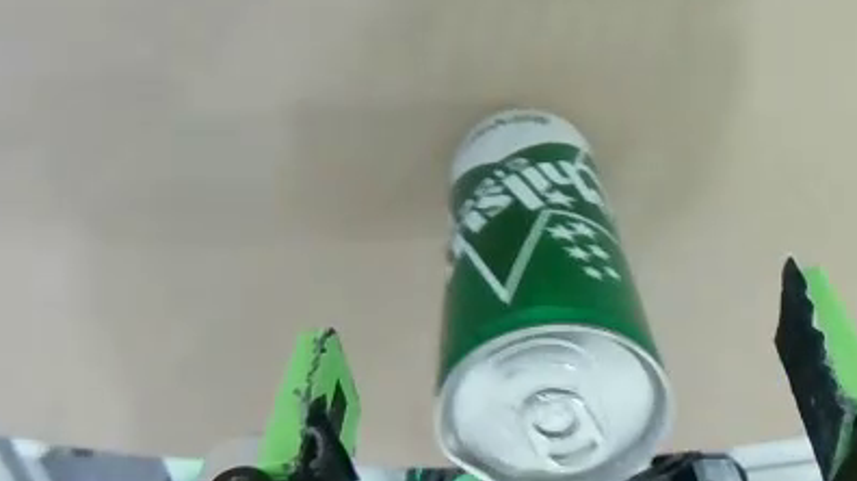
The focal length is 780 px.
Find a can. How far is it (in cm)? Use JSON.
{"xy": [552, 401], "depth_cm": 16.4}
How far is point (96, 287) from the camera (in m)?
0.30
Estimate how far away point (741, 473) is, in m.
0.51
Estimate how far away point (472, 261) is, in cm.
19.3
